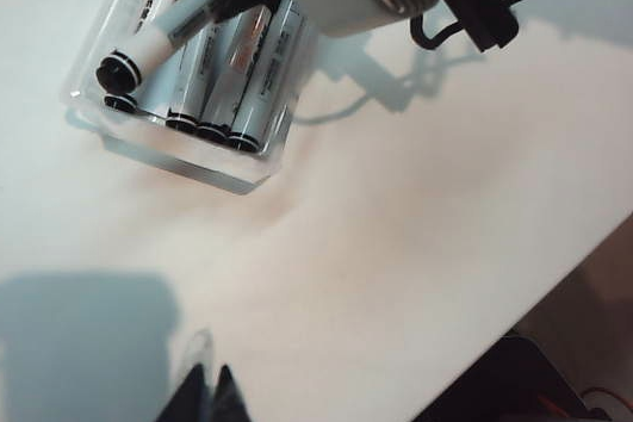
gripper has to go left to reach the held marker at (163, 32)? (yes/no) yes
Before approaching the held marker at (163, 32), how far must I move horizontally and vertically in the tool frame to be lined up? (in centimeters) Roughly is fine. 3 cm to the left / 3 cm up
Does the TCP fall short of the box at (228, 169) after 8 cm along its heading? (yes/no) yes
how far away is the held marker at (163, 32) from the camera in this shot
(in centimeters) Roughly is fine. approx. 20 cm
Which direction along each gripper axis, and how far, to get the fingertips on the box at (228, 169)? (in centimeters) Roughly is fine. 1 cm to the left / 4 cm down / 15 cm forward
